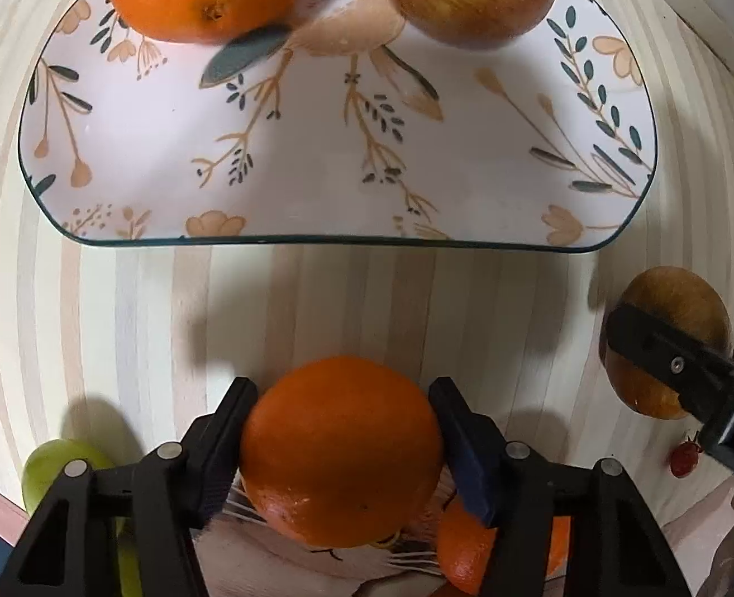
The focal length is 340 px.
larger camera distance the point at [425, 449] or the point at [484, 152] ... The point at [484, 152]
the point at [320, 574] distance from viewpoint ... 13 cm
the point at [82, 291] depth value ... 11 cm
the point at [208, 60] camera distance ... 10 cm
